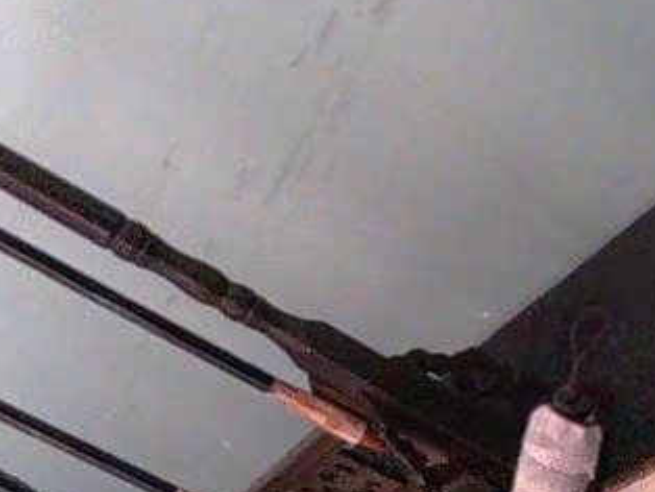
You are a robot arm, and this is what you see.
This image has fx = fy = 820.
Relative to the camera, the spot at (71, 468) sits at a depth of 79.5cm.
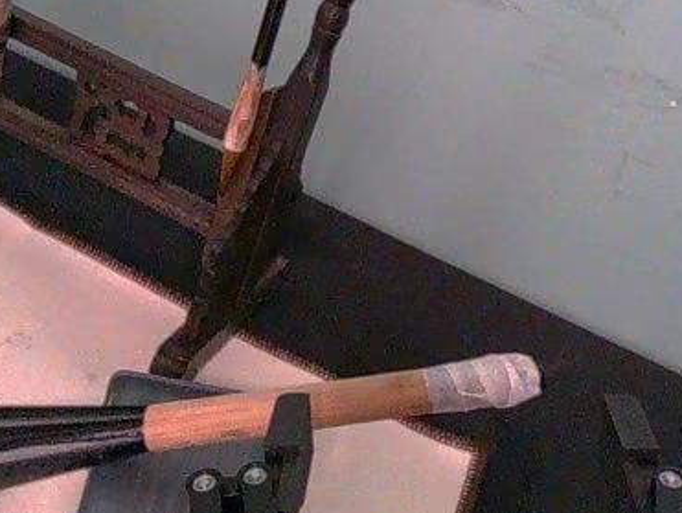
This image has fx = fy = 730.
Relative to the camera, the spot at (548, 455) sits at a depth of 35.5cm.
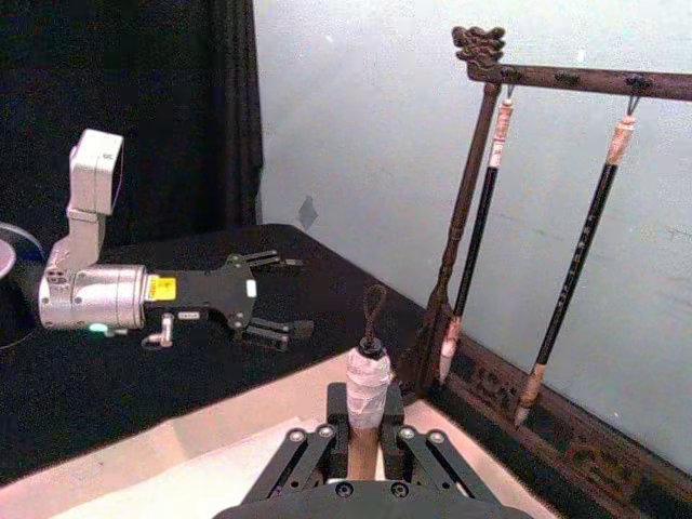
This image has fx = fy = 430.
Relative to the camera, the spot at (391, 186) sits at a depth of 66.1cm.
